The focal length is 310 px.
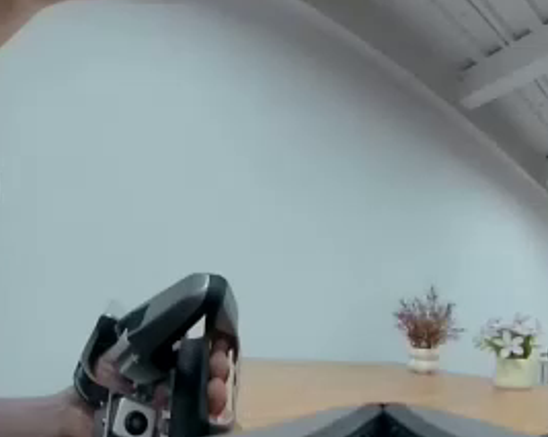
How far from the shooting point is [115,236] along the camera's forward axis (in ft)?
4.136

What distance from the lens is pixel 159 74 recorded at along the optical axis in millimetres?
1427

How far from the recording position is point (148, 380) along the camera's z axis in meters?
0.240

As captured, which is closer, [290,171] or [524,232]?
[290,171]

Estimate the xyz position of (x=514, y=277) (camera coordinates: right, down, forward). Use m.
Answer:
(2.084, 0.511, 2.138)

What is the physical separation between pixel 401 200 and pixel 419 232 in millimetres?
249

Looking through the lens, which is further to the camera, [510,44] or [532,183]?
[532,183]

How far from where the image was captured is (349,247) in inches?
63.34

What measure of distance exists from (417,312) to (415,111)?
161.9cm

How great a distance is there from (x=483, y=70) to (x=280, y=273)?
82.50 inches

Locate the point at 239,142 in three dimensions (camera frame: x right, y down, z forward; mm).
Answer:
(-169, -354, 1508)

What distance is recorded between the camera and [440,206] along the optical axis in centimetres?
191.6

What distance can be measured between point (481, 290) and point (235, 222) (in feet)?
6.103

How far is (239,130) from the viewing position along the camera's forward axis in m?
1.518

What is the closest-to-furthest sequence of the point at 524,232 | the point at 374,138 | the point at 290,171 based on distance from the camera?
1. the point at 290,171
2. the point at 374,138
3. the point at 524,232

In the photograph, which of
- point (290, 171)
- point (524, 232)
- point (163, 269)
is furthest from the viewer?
point (524, 232)

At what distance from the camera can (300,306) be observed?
1459mm

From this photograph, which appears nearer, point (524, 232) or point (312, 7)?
point (312, 7)

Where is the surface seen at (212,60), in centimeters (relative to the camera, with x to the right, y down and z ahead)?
(-33.1, -76.7, 152.9)

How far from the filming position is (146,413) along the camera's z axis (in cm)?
20.9

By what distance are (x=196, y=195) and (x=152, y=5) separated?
994 mm

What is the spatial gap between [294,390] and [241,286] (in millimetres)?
837

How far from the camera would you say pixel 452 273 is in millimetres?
1851
